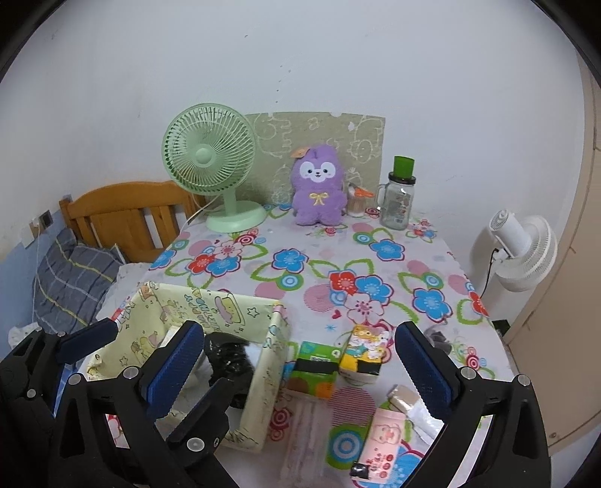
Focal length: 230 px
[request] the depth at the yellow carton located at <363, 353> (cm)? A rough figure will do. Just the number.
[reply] 27
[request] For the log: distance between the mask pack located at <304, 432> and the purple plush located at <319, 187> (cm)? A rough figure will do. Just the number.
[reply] 52
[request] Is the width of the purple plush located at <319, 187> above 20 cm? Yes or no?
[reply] No
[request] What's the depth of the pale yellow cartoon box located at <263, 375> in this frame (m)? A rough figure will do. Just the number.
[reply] 0.18
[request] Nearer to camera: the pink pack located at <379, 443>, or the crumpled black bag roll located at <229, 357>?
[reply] pink pack
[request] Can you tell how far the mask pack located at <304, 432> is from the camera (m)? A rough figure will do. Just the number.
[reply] 0.21
